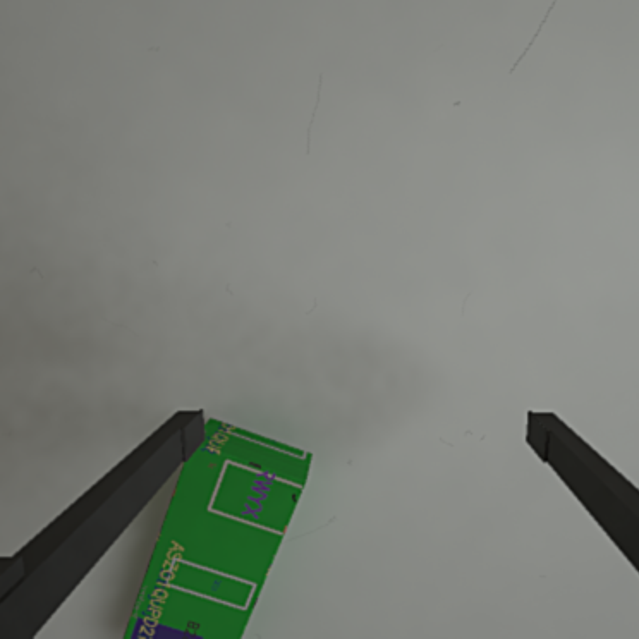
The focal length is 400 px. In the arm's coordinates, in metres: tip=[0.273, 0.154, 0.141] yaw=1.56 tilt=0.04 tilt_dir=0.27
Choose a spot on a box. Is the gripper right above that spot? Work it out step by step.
Box: pixel (219, 536)
Going straight down, the gripper lands at: (364, 374)
Error right in the image ≈ -0.062 m
Error up in the image ≈ -0.065 m
Image right, in the arm's axes = (cos(yaw), sin(yaw)) = (cos(1.56), sin(1.56)) = (0.011, 1.000)
Image up, in the arm's axes = (-sin(yaw), cos(yaw)) = (-1.000, 0.011)
Move = error right * image right + error up * image up = -0.062 * (0.011, 1.000) + (-0.065) * (-1.000, 0.011) = (0.064, -0.063) m
New position = tip + move = (0.273, 0.154) + (0.064, -0.063) = (0.337, 0.091) m
Distance to move = sqrt(0.064^2 + (-0.063)^2) = 0.090 m
Lined up (within 0.02 m)? 0.090 >= 0.02, so no
